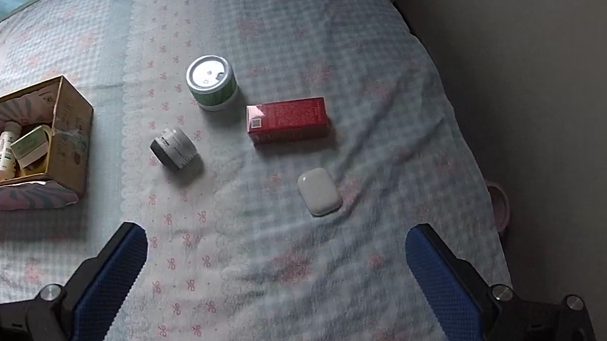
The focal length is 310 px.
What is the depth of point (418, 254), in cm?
10.1
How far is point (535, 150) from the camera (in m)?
0.380
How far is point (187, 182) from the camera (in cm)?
40.7
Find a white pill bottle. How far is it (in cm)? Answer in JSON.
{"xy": [11, 128], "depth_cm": 42.7}
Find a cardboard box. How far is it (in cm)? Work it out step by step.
Pixel: (286, 119)
Opposite edges: (247, 125), (327, 116)
Apparent size = √((327 - 247)² + (125 - 116)²) = 81 px
Real size ≈ 10.4 cm
Distance = focal length · real size / apparent size = 310 · 10.4 / 81 = 39.8 cm
